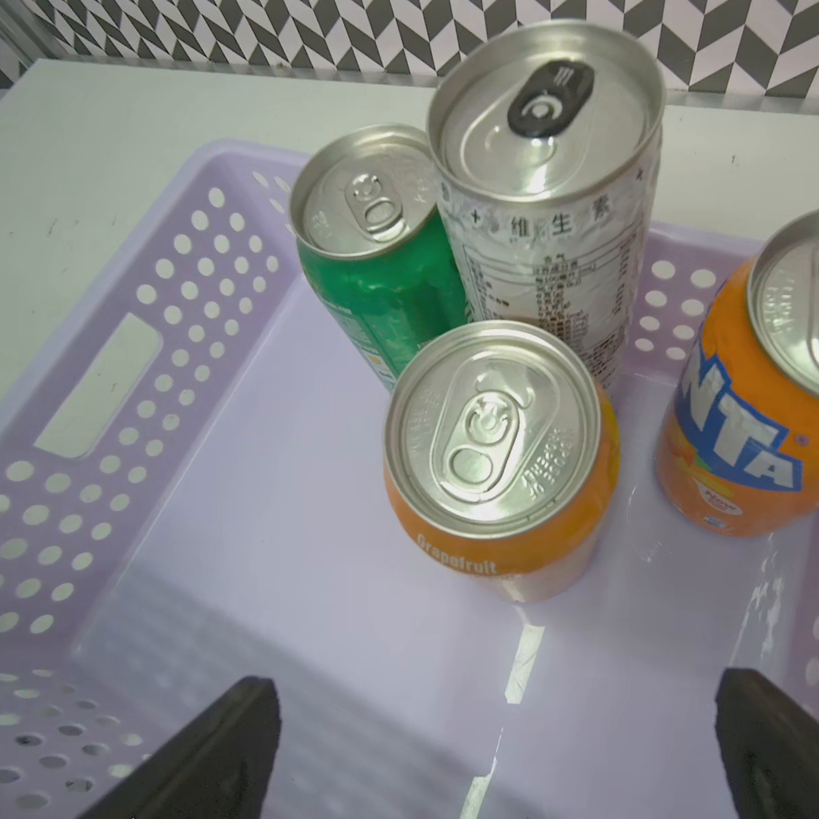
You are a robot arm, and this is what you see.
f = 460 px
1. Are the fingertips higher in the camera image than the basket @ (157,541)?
nope
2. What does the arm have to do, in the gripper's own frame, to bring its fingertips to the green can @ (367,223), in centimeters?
left 3.6 / up 7.7 / forward 9.5
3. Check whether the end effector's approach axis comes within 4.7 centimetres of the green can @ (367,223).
nope
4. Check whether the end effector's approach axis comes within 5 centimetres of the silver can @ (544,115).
nope
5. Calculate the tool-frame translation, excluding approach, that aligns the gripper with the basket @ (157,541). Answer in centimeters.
left 17.1 / down 7.3
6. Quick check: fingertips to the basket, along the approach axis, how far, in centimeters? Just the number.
13.1
